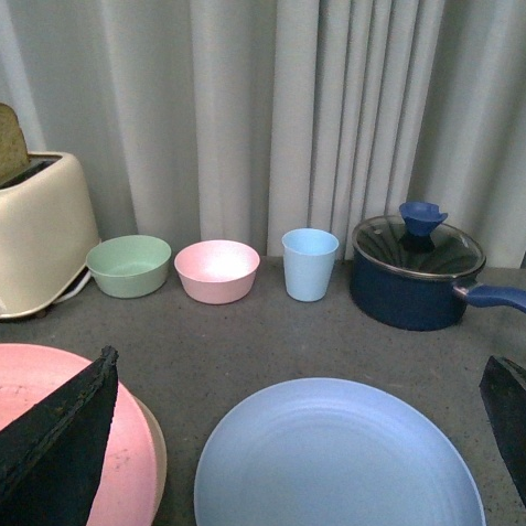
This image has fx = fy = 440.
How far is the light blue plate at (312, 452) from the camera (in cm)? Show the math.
Physical span ≈ 21.5 cm
Opposite edges: (202, 453), (458, 453)
Span in pixels = 458 − 202 = 256 px
Depth = focal length × physical span ÷ span in pixels = 440 × 21.5 ÷ 256 = 37.0 cm
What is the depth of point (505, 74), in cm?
55.9
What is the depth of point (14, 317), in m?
0.53
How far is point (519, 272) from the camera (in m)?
0.69
